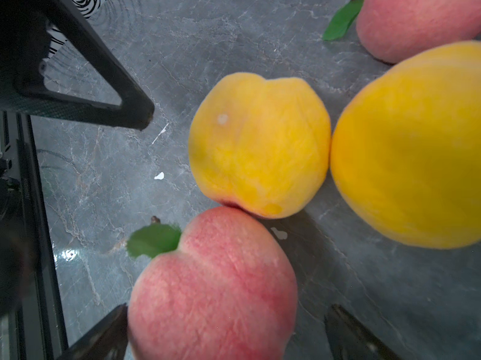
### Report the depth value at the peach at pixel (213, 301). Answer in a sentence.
The camera is 7.2 cm from the peach at pixel (213, 301).

